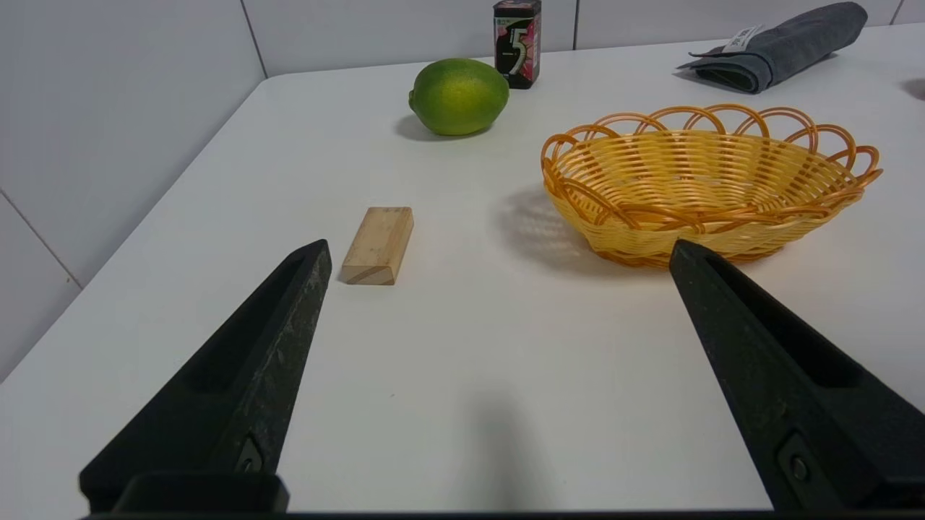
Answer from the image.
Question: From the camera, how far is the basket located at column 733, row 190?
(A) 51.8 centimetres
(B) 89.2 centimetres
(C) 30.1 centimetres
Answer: (C) 30.1 centimetres

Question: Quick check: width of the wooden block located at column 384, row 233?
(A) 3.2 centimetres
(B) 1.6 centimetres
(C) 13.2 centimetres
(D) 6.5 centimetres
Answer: (A) 3.2 centimetres

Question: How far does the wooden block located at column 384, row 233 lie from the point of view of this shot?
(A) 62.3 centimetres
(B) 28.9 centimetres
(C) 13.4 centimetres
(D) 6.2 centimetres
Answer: (B) 28.9 centimetres

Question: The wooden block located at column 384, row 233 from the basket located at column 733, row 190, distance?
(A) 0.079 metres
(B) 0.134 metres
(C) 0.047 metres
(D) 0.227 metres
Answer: (D) 0.227 metres

